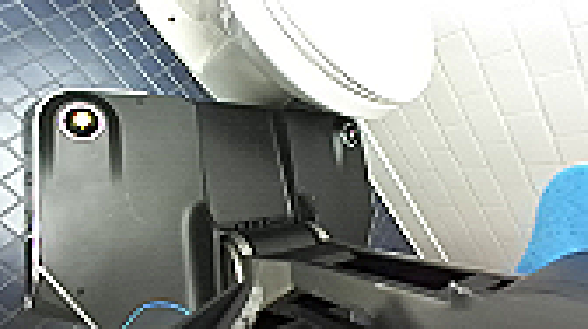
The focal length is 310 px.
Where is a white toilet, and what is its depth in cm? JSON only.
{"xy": [337, 54], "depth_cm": 48.8}
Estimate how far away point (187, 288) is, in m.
0.472
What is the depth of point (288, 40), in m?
0.479
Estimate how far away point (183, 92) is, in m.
0.827
